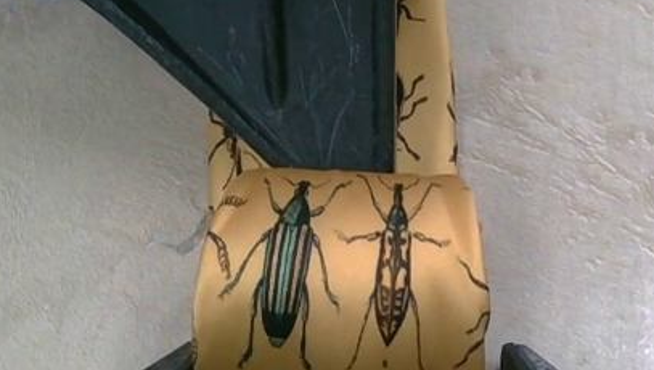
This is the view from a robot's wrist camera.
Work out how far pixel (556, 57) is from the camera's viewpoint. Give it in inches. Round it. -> 7 in, roughly.
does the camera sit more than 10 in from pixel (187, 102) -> no
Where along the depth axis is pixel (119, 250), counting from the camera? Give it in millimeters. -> I'd estimate 168 mm.
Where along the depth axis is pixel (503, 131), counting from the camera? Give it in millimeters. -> Somewhere near 179 mm.
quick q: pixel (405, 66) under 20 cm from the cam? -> yes
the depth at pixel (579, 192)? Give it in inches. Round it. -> I'd say 7 in.
